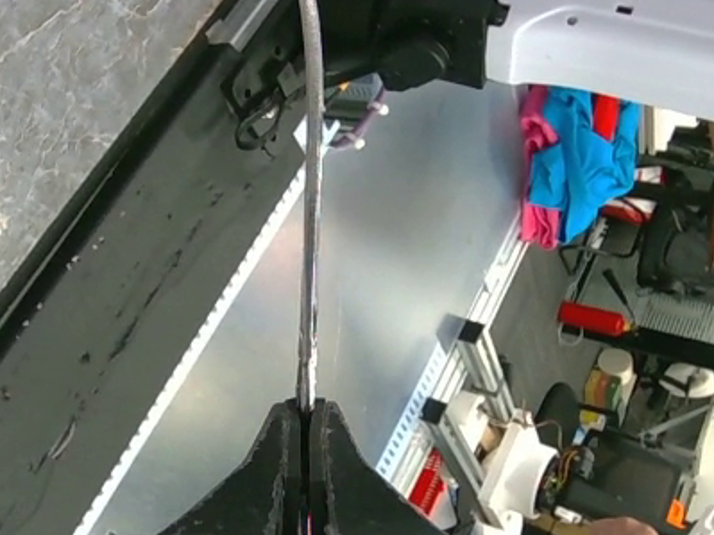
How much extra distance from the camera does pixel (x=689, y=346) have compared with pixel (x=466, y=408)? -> 290.6 cm
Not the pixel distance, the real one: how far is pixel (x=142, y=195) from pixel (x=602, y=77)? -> 27.2 cm
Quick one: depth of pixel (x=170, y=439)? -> 47.3 cm
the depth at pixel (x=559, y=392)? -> 342.6 cm
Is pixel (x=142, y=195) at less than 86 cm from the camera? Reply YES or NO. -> YES
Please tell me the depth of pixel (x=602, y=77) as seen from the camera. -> 41.0 cm
